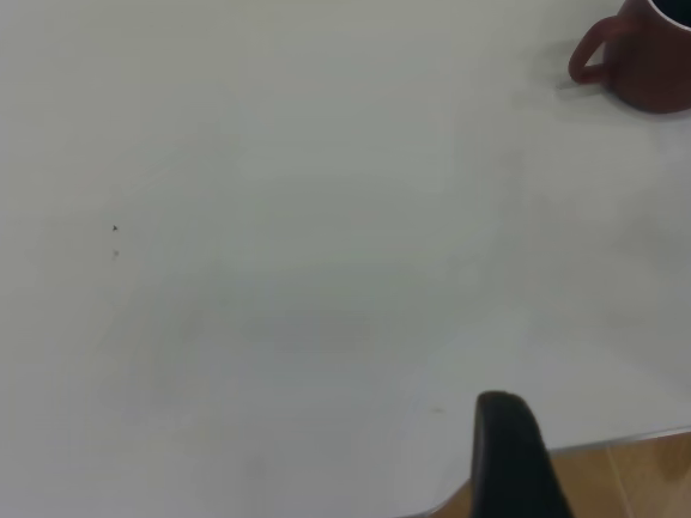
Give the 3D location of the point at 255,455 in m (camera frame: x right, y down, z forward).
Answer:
(-0.056, 0.123, 0.458)

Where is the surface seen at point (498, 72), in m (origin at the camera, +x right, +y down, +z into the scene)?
(0.122, -0.149, 0.588)

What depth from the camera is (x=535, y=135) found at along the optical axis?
0.560 m

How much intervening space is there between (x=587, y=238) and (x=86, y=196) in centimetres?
36.2

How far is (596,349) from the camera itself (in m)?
0.484

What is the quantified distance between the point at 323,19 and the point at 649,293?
1.105ft

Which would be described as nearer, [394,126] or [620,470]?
[394,126]

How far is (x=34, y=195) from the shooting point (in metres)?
0.545

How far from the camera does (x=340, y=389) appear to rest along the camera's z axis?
1.559 feet

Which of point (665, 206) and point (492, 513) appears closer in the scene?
point (492, 513)

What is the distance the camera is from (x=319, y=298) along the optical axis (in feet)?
1.655

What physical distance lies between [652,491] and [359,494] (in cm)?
105.6

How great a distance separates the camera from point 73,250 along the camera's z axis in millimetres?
524

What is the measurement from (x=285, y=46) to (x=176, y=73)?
0.295 ft

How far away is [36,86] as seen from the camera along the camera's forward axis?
0.590 metres

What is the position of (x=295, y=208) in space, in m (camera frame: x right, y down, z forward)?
(-0.037, -0.037, 0.536)

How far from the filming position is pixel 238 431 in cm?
46.5

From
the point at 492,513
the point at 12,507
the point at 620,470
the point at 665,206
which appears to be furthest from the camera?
the point at 620,470

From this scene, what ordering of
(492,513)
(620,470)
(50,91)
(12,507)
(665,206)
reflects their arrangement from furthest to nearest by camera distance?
(620,470), (50,91), (665,206), (12,507), (492,513)

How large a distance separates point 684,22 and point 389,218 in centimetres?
25.3

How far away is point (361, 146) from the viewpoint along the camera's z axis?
1.835 feet

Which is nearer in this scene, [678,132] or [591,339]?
[591,339]

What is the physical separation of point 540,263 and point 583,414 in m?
0.108
